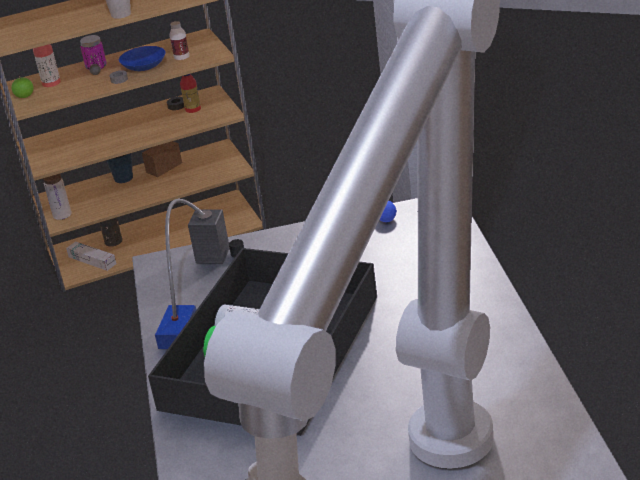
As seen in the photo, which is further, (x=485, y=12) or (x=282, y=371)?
(x=485, y=12)

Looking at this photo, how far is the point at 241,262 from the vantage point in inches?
89.26

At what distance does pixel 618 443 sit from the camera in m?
3.054

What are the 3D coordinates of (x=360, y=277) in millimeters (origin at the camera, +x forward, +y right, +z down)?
(2204, 73, 68)

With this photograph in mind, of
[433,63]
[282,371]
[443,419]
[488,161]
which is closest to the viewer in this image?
[282,371]

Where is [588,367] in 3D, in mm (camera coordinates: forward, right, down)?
(3310, 729, 346)

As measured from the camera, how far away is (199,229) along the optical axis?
233.5cm

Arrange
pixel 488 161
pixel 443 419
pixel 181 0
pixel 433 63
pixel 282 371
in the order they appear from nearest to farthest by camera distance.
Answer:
1. pixel 282 371
2. pixel 433 63
3. pixel 443 419
4. pixel 181 0
5. pixel 488 161

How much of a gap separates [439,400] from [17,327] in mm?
2287

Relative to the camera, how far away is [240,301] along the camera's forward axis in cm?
225.4

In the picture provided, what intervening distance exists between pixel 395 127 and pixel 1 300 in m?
2.744

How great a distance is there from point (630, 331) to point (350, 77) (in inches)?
77.86

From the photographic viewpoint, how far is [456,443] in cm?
182.5

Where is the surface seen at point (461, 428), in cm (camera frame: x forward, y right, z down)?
(182.2, 21.2, 28.2)

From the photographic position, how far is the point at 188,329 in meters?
2.093

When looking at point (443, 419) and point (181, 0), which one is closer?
point (443, 419)

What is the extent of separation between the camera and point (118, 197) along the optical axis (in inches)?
155.79

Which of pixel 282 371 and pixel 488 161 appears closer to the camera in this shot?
pixel 282 371

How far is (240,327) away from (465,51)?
51.0 centimetres

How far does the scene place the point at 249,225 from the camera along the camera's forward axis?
13.482 feet

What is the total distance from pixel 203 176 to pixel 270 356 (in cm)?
278.1

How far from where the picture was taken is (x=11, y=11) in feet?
19.998

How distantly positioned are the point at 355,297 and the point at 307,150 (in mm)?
2456
